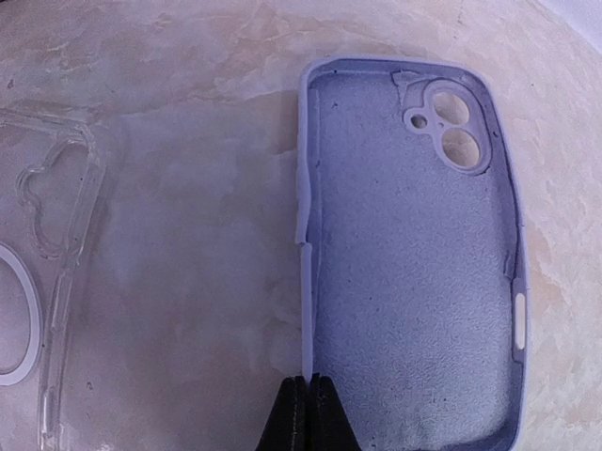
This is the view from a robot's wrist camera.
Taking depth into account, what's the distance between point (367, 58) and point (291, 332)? about 0.101 meters
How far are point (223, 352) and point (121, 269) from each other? about 0.043 meters
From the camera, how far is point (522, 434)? about 0.106 meters
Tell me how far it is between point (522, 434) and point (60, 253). about 0.203 meters
